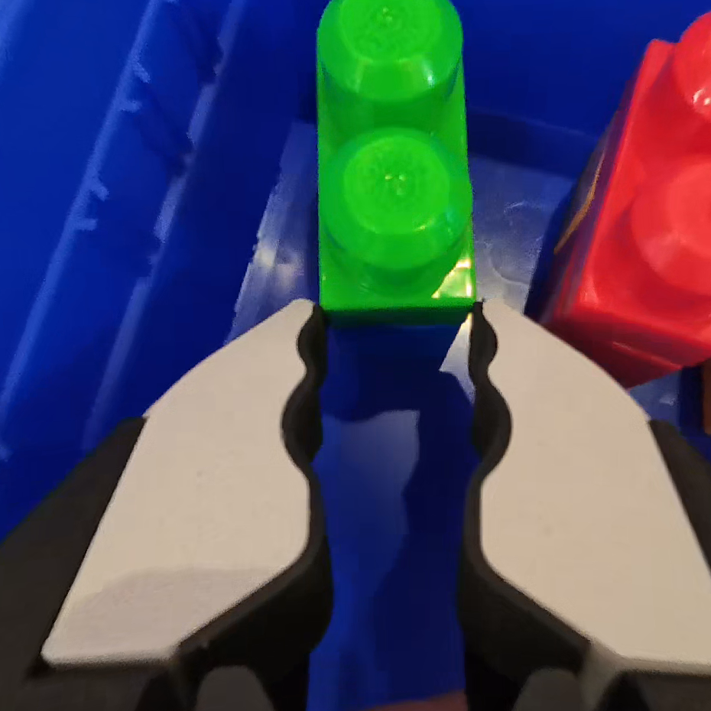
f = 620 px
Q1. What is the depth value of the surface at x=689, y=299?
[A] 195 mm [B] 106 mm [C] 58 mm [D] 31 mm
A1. B

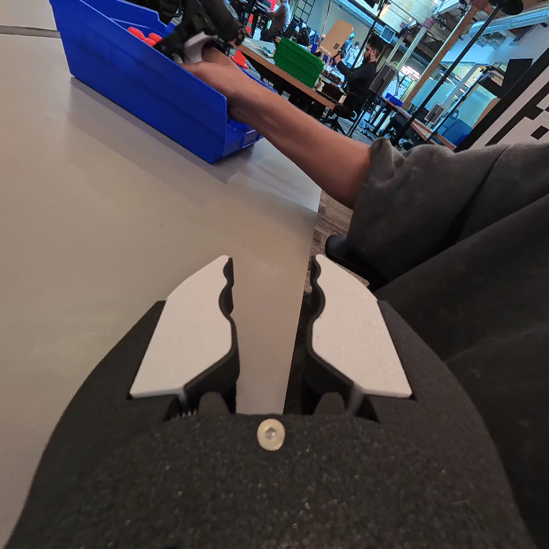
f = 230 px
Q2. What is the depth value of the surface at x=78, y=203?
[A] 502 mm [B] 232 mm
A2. B

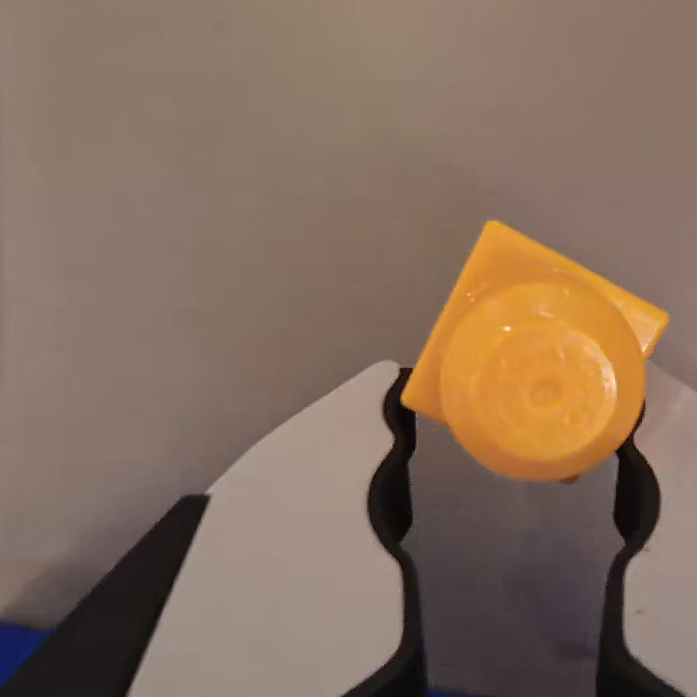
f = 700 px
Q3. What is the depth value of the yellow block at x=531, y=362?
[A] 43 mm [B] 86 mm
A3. B

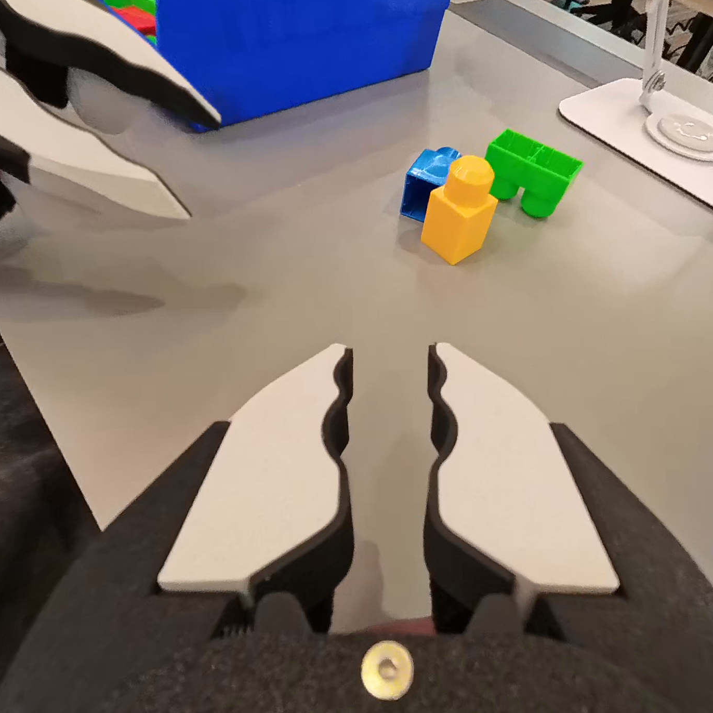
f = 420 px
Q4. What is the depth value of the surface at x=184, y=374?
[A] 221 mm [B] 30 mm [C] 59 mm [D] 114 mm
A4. A

